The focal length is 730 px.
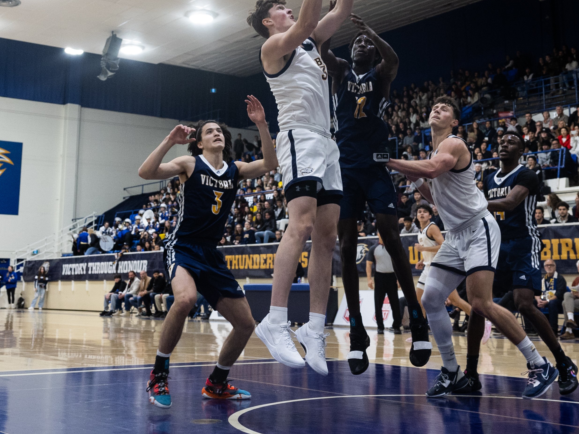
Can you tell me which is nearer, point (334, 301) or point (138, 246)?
point (334, 301)

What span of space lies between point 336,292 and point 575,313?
479 centimetres

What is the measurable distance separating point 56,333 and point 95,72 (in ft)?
61.7

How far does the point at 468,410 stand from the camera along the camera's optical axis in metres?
4.84

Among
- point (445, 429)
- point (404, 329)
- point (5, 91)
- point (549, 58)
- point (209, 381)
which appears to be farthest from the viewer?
point (5, 91)

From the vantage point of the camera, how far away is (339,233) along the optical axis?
17.6 ft

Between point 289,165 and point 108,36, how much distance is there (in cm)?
1770

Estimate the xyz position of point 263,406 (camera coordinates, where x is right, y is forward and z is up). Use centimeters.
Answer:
(-18, 484, -124)

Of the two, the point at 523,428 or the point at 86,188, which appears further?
the point at 86,188

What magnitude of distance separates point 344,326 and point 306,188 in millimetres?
11130

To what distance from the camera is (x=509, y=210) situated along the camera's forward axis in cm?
609

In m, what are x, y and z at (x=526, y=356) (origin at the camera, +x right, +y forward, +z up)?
(1.66, 5.41, -0.98)

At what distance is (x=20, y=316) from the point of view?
20.0 meters

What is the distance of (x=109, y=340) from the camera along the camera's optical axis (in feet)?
34.9

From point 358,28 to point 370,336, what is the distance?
27.1 feet

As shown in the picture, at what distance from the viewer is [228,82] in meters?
29.9

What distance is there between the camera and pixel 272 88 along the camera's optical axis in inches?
180

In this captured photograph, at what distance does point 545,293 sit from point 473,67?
11.5 metres

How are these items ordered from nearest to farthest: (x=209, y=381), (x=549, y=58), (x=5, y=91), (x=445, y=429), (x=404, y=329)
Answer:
(x=445, y=429), (x=209, y=381), (x=404, y=329), (x=549, y=58), (x=5, y=91)

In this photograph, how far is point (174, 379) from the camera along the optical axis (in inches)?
241

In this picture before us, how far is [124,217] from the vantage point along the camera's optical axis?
1112 inches

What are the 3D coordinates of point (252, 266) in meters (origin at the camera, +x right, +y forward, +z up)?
(-0.93, 17.75, -1.19)

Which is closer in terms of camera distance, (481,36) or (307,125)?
(307,125)
